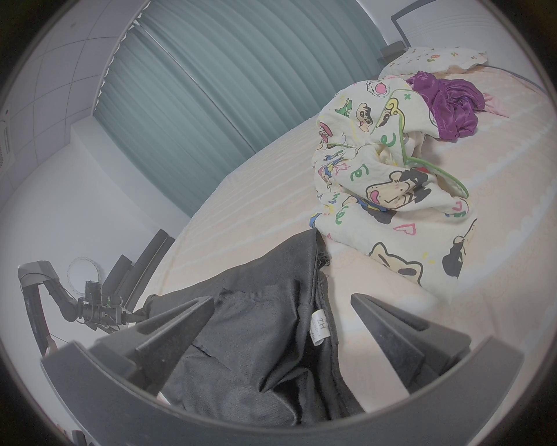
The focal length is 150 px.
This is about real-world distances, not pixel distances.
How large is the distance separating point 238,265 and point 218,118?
1.636 meters

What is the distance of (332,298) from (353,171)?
4.72 inches

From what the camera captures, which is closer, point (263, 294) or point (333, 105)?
point (263, 294)

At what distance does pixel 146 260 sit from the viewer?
61.62 inches

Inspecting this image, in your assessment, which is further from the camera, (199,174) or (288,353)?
(199,174)

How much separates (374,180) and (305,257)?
93mm

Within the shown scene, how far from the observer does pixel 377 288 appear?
0.102 metres

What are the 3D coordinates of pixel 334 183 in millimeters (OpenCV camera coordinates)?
(71, -51, 182)

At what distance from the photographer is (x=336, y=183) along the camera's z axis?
176 mm

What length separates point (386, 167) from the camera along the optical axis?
10.1 cm

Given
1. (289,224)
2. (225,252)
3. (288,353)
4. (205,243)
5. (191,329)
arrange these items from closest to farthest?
(191,329) < (288,353) < (289,224) < (225,252) < (205,243)

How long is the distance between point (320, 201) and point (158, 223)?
247.8cm

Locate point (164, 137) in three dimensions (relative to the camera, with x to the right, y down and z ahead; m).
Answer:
(-1.402, -1.051, 1.412)

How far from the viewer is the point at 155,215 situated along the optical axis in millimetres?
1845

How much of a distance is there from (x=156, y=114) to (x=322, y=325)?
2.271m

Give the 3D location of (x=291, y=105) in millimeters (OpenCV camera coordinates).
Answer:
(122, -1081, 1162)

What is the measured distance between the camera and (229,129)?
1.366 meters

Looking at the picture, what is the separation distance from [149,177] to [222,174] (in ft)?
4.210

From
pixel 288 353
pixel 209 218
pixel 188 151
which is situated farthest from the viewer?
pixel 188 151

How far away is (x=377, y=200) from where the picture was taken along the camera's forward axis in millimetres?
117

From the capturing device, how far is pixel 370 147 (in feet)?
0.380

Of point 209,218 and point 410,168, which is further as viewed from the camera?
point 209,218

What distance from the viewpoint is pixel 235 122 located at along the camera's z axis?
1313 mm
